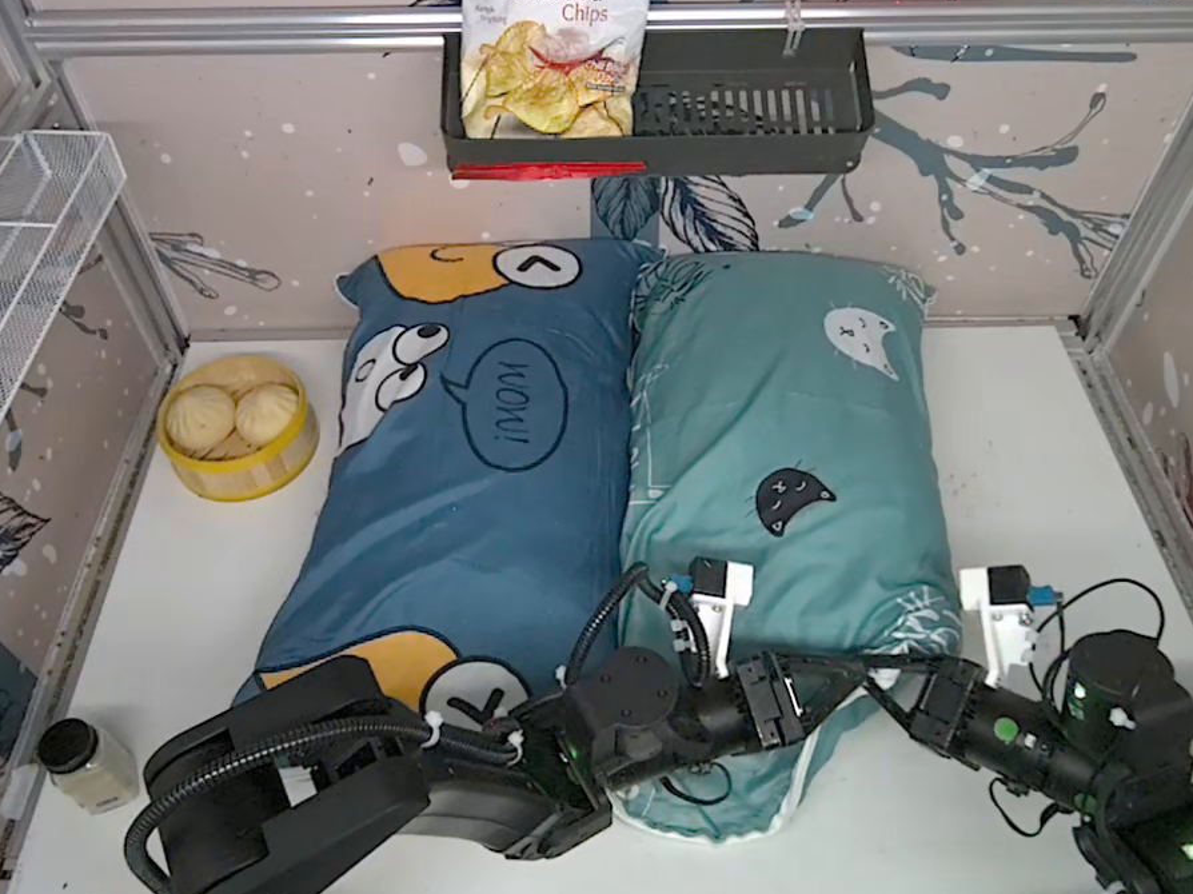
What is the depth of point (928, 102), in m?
1.046
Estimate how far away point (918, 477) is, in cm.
93.0
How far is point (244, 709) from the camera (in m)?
0.499
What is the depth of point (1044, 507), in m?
1.065
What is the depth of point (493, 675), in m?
0.837
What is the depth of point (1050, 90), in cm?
103.2
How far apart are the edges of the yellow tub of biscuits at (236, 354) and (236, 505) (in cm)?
18.7
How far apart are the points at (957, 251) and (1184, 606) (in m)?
0.478
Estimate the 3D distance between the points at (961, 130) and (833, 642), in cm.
61.9
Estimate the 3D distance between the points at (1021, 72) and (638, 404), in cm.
53.5
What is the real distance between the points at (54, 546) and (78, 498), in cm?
11.3
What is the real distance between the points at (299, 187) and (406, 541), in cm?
48.4
